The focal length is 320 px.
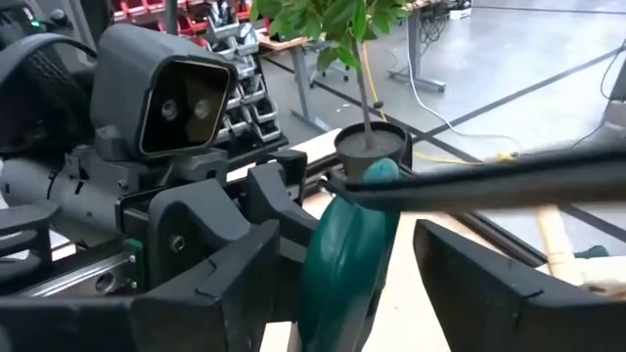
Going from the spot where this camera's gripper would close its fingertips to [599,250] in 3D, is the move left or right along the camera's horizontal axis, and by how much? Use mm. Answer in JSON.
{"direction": "right", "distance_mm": 215}

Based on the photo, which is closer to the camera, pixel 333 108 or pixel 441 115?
pixel 441 115

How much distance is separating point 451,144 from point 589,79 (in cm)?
146.9

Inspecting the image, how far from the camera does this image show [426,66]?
330.8 cm

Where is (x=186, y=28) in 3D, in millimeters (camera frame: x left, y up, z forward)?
(751, 872, 1834)

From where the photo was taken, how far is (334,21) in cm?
33.8

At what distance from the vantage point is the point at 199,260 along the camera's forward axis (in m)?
0.115

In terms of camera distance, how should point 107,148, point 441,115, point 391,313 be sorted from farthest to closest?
point 441,115, point 391,313, point 107,148

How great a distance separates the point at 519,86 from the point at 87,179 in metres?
3.152

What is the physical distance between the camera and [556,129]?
2048mm

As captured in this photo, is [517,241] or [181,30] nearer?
[517,241]

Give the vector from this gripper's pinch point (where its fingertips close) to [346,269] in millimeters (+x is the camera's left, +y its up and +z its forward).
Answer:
(2, -7, -21)

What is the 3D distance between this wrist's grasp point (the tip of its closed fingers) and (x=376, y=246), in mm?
22

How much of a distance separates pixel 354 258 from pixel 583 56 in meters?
3.886

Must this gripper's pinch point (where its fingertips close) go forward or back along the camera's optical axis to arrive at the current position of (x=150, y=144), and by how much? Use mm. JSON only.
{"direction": "forward", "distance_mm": 24}

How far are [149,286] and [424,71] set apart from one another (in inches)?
137.28

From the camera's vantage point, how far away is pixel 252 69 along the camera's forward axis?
6.653 feet

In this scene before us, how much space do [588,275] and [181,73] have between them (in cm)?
30.9

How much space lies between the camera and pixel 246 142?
2.217 m

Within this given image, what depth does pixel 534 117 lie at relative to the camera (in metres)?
2.196

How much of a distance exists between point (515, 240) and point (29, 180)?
1.584ft

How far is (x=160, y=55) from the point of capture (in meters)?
0.121

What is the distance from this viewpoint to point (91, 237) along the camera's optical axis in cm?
13.4

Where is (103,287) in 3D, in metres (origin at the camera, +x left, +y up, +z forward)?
(0.068, -0.035, 0.100)

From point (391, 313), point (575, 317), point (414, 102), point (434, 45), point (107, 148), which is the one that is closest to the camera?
point (575, 317)

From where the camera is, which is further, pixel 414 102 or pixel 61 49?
pixel 414 102

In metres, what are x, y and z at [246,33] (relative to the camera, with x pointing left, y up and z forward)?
(0.413, 0.882, 1.923)
